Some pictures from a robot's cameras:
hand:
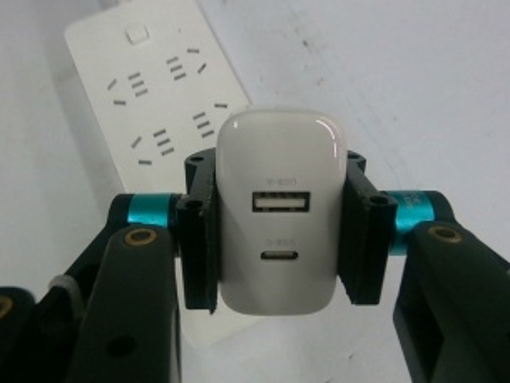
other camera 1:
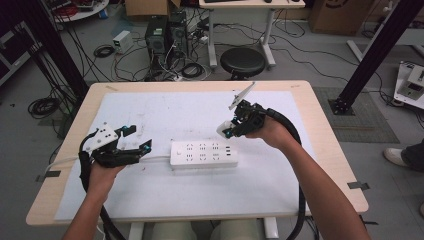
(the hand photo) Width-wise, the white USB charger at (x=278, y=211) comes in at 3 centimetres.
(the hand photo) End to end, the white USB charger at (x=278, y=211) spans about 5 centimetres.
